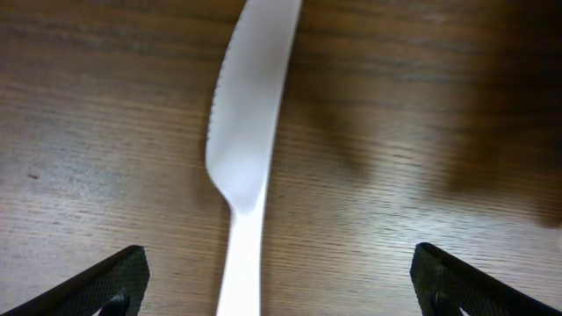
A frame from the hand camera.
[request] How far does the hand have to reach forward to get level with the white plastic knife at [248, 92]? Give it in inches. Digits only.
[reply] 0.9
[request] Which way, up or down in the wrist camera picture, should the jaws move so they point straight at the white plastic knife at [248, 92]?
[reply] up
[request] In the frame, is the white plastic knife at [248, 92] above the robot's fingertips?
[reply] yes
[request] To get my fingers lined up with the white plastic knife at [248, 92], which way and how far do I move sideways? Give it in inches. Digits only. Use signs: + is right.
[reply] -0.4
